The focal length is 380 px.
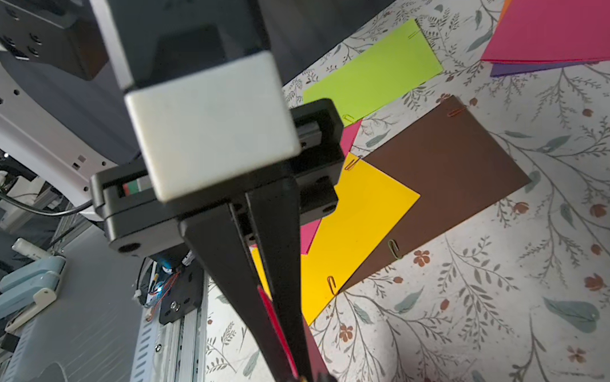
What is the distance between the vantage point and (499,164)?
1.187ft

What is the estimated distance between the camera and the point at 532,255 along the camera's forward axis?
0.984ft

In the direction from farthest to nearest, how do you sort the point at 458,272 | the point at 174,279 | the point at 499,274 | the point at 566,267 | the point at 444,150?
the point at 174,279, the point at 444,150, the point at 458,272, the point at 499,274, the point at 566,267

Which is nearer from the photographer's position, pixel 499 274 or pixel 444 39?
pixel 499 274

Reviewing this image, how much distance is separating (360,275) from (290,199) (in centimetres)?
25.9

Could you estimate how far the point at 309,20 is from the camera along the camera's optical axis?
2.358 feet

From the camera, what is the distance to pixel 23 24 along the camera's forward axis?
0.21 m

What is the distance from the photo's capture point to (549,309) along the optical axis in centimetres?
27.5

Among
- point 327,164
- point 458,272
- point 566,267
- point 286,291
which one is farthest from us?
point 458,272

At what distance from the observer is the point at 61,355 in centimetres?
64.9

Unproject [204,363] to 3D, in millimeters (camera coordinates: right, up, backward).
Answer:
(-115, -183, -449)

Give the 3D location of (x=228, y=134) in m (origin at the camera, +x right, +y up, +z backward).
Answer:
(-0.015, 0.011, -0.077)

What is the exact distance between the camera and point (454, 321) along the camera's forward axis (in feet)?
1.01

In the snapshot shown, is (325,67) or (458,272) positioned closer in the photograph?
(458,272)

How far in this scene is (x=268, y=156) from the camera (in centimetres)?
7.8

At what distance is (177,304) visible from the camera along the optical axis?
20.55 inches

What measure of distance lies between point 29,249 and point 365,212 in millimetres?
777

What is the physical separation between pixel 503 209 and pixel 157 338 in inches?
17.52

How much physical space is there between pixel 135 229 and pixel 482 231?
29.1cm

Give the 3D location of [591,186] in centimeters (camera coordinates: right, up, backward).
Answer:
(22.8, 0.4, -30.2)

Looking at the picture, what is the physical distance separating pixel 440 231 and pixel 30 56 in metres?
0.34

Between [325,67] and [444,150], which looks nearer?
[444,150]

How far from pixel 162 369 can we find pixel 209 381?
86 millimetres
